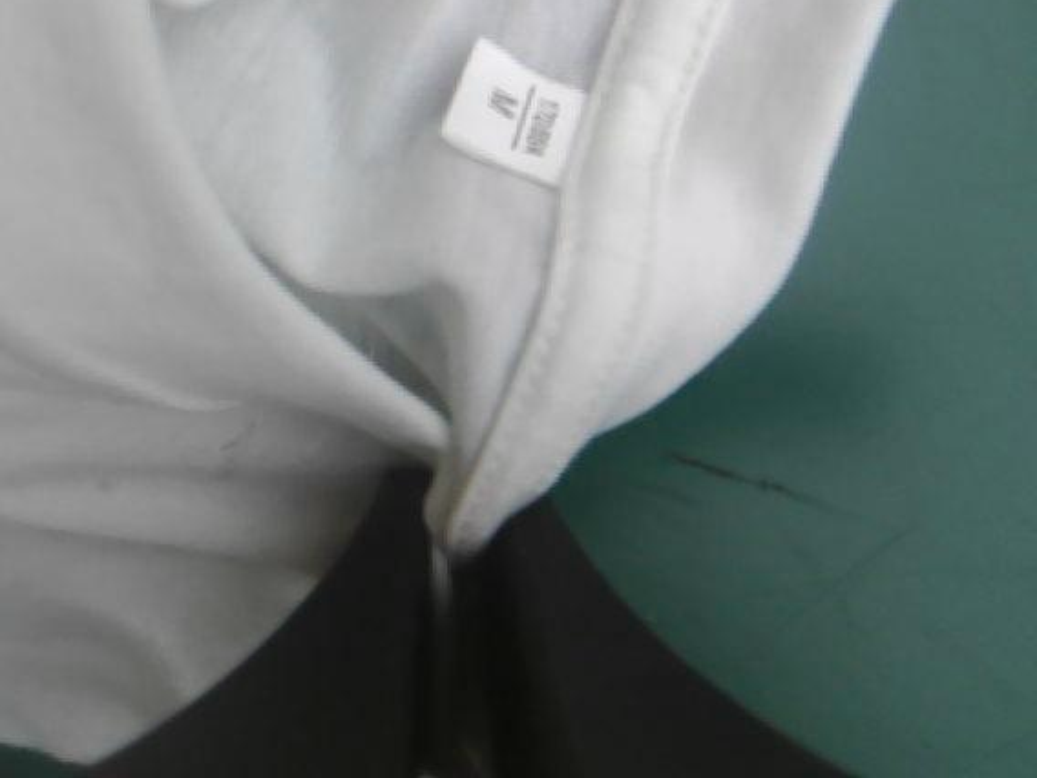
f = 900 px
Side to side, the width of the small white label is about 1.3 cm.
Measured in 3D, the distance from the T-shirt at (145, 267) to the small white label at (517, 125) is 4.0 cm.
